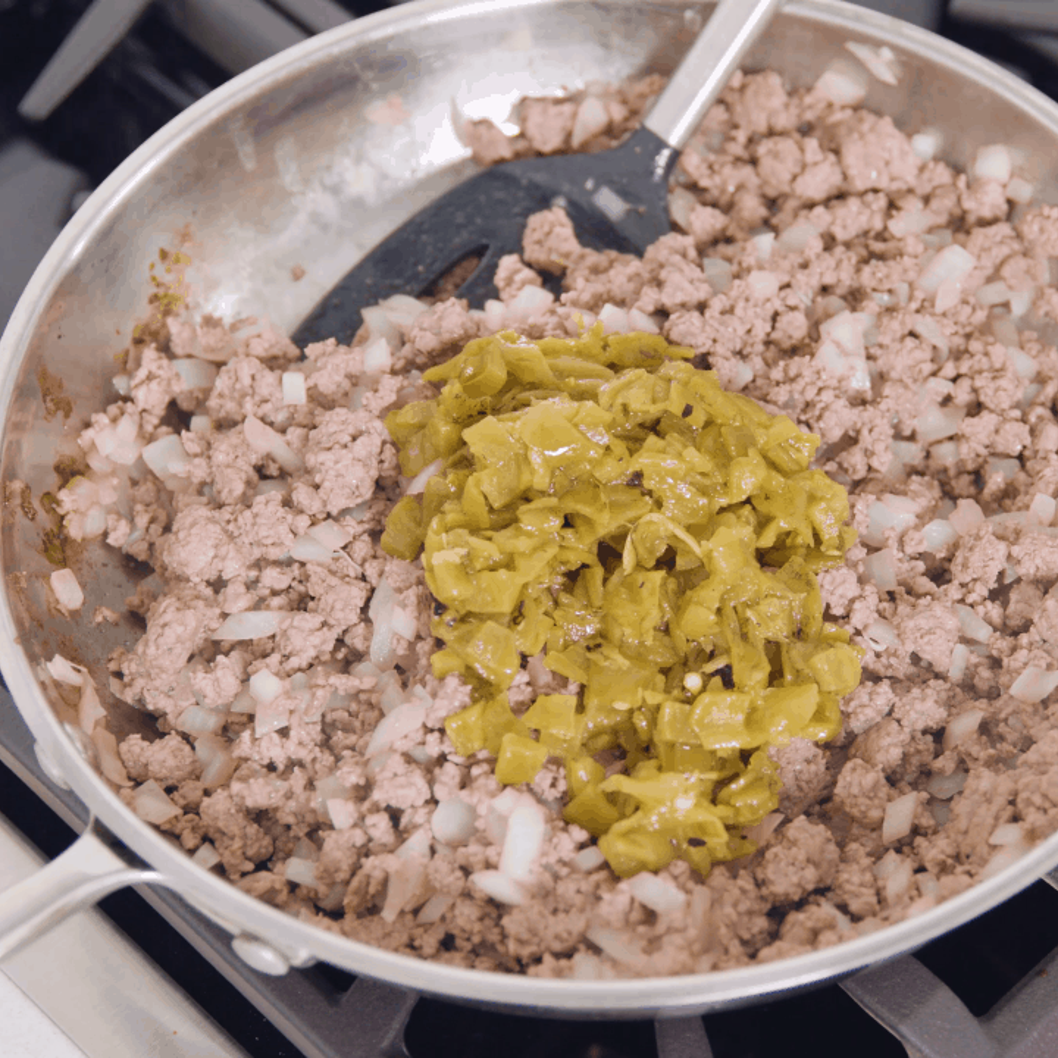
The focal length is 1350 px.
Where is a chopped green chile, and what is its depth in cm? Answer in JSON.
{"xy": [628, 581], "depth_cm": 29.3}
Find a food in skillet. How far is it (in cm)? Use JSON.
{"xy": [510, 695], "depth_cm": 29.2}
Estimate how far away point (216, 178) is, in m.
0.334
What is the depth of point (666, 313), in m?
0.334
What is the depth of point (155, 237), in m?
0.328
